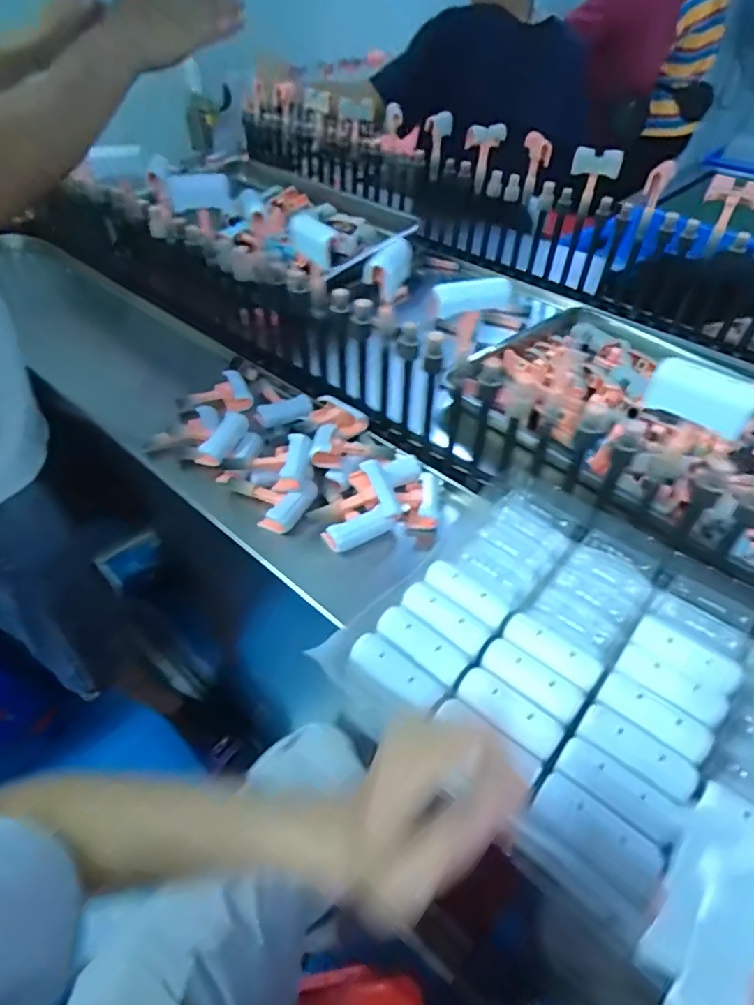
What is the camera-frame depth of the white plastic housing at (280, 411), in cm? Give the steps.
Edge pixels: (255, 419), (312, 403)
Actual span across the line of sight ≈ 8.6 cm
Apparent span = sqrt((312 - 255)^2 + (419 - 403)^2) = 59 px
Focal length ≈ 550 px
Distance = focal length * actual span / apparent span = 550 * 8.6 / 59 = 80.2 cm
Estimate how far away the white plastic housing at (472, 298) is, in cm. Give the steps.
Edge pixels: (435, 302), (512, 289)
Actual span across the line of sight ≈ 7.7 cm
Apparent span = sqrt((512 - 435)^2 + (302 - 289)^2) = 78 px
Distance = focal length * actual span / apparent span = 550 * 7.7 / 78 = 54.3 cm
